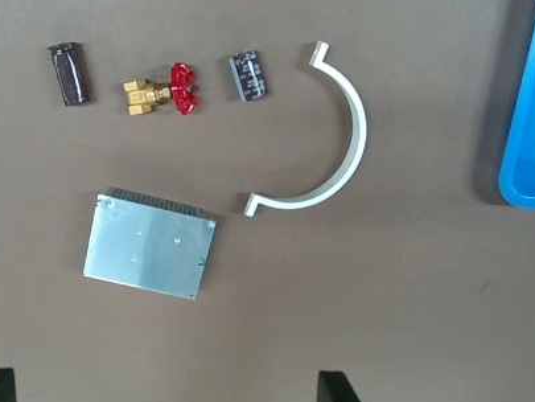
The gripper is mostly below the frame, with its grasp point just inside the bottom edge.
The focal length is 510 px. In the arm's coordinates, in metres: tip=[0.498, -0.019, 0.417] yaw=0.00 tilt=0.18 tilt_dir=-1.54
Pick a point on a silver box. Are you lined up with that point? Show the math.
Silver box: at (148, 242)
Where the gripper would land: (186, 161)
Gap right in the picture: about -0.044 m
Gap up in the picture: about -0.083 m
Picture right, in the arm's axes = (cos(yaw), sin(yaw)) = (cos(0.00), sin(0.00)) = (1.000, 0.000)
Picture up, in the arm's axes = (-sin(yaw), cos(yaw)) = (0.000, 1.000)
Move = gap right * picture right + gap up * picture up = -0.044 * (1.000, 0.000) + (-0.083) * (0.000, 1.000) = (-0.044, -0.083) m
New position = tip + move = (0.498, -0.019) + (-0.044, -0.083) = (0.454, -0.102) m
Length of the move = sqrt((-0.044)^2 + (-0.083)^2) = 0.094 m
Lined up (within 0.02 m)? 0.094 >= 0.02, so no
